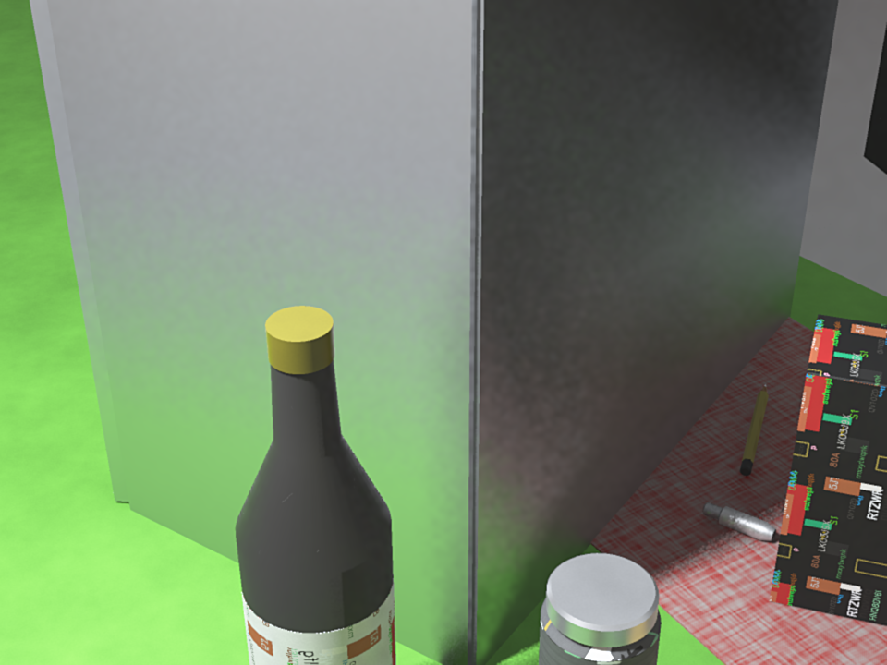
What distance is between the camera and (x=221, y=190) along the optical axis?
761mm

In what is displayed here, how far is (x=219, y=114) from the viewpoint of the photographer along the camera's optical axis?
0.73m

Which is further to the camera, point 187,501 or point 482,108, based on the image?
point 187,501

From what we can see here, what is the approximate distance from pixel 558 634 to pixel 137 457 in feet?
1.18

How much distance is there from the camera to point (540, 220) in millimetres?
723

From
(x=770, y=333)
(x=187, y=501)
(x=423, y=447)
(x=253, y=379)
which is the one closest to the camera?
(x=423, y=447)

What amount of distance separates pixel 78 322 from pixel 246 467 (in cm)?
37.8

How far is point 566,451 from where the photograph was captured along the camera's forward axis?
850 millimetres

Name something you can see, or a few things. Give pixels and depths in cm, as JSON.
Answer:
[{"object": "bottle", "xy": [313, 519], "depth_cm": 63.4}, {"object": "jar", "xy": [600, 613], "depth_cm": 68.9}]

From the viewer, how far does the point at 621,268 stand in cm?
83.6

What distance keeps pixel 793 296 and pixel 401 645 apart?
50.6 centimetres

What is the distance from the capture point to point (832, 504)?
2.727ft

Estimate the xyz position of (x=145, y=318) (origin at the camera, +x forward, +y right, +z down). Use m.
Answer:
(0.855, -0.185, -0.009)

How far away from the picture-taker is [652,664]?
2.329ft

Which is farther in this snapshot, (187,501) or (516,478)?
(187,501)

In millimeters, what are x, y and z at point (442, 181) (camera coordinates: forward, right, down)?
(666, -1, -73)

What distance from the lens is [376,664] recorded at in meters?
0.69

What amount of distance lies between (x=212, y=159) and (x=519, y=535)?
0.29 meters
